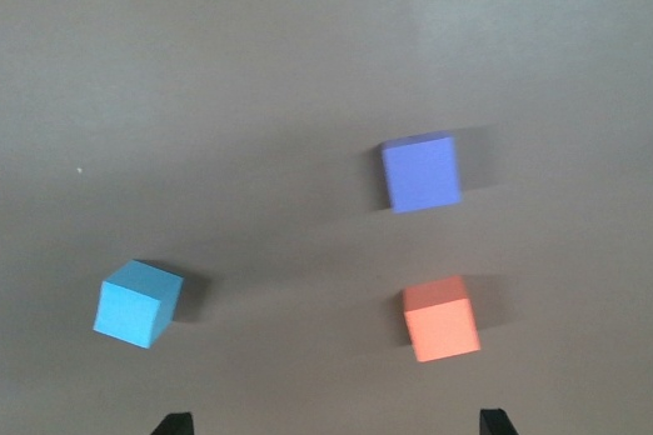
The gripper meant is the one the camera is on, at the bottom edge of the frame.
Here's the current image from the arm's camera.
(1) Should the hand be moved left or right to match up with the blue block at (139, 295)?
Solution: left
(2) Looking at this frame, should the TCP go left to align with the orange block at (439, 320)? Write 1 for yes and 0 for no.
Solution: 0
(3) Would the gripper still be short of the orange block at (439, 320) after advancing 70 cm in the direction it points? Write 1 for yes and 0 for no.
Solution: 0
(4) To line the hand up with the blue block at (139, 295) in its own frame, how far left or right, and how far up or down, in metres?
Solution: left: 0.219, down: 0.032
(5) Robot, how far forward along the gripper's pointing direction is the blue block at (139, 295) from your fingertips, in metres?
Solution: 0.324
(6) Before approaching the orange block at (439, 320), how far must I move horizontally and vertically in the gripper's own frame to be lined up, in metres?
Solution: right: 0.083, down: 0.055
